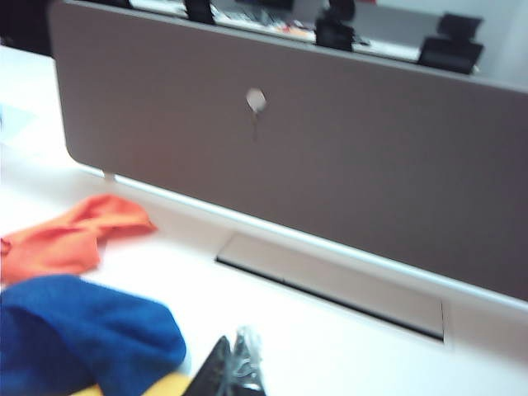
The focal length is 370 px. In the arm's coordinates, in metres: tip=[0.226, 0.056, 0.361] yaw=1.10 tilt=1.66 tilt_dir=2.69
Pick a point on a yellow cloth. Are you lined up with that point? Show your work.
Yellow cloth: pixel (173, 384)
Spot straight below the gripper: below the image
Error right in the image ~ -0.058 m
Error up in the image ~ 0.205 m
Image right, in the arm's axes = (cos(yaw), sin(yaw)) = (cos(1.10), sin(1.10)) = (0.454, 0.891)
Image up, in the arm's axes = (-sin(yaw), cos(yaw)) = (-0.891, 0.454)
Move = error right * image right + error up * image up = -0.058 * (0.454, 0.891) + 0.205 * (-0.891, 0.454) = (-0.209, 0.041) m
Goal = tip + move = (0.226, 0.056) + (-0.209, 0.041) = (0.017, 0.097) m
Distance to move = sqrt((-0.209)**2 + 0.041**2) = 0.213 m
Lined up (within 0.02 m)? 0.213 >= 0.02, so no
